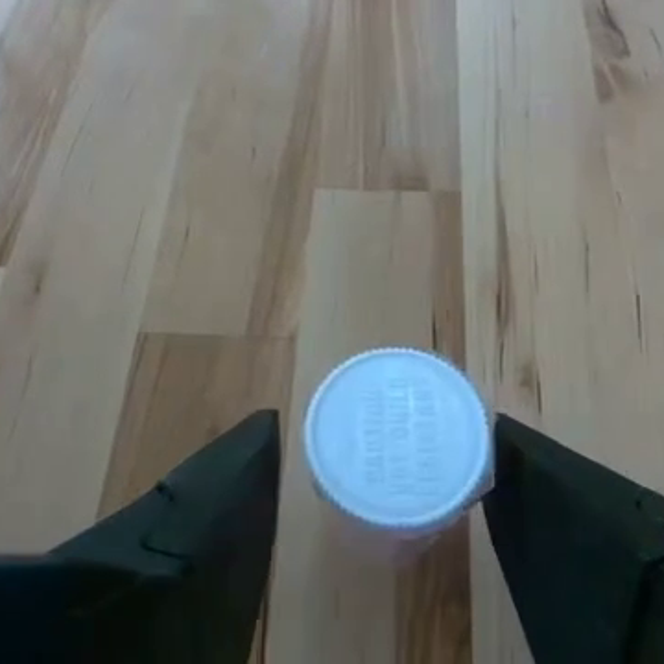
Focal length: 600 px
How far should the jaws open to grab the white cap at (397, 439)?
Around 2.6 cm across.
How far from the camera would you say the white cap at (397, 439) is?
Looks like 8.3 cm.
